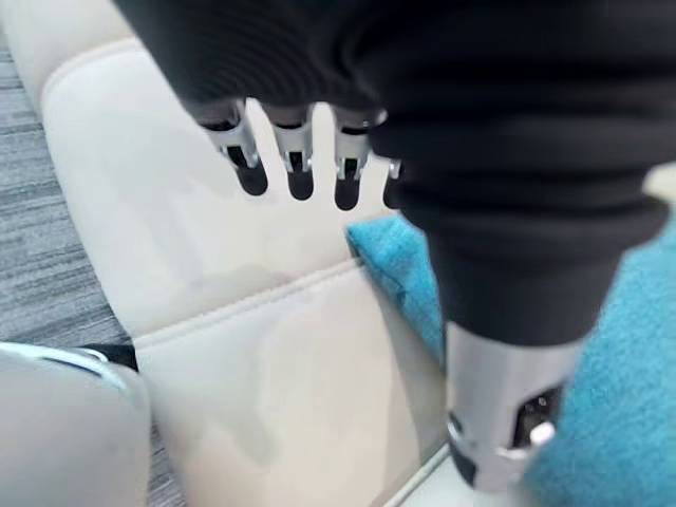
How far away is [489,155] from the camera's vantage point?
0.041 meters

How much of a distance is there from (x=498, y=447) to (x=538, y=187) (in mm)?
50

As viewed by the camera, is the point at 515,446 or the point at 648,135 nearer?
the point at 648,135

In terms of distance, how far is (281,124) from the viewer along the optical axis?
130mm

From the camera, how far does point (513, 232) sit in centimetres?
4.2

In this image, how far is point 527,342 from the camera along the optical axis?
0.165ft

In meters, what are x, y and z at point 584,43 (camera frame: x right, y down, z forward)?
(0.024, -0.022, 0.032)

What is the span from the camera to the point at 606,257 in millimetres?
42

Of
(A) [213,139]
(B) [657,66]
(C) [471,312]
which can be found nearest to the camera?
(B) [657,66]

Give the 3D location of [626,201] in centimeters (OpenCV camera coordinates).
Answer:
(3.4, -0.8, 3.9)

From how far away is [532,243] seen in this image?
4.2 cm

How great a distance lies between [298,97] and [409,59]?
3.8 cm

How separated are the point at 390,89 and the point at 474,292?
0.109 ft

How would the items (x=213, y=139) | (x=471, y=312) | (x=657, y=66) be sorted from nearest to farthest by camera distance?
1. (x=657, y=66)
2. (x=471, y=312)
3. (x=213, y=139)

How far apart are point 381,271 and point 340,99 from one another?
20.0 cm

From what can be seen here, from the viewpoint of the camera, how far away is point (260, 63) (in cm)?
6.4

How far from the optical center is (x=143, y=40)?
62mm

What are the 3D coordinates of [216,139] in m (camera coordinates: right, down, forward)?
(-0.052, -0.049, 0.128)

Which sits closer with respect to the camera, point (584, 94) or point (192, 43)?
point (584, 94)

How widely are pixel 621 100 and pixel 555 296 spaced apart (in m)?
0.025

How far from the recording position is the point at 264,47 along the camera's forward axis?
0.059m
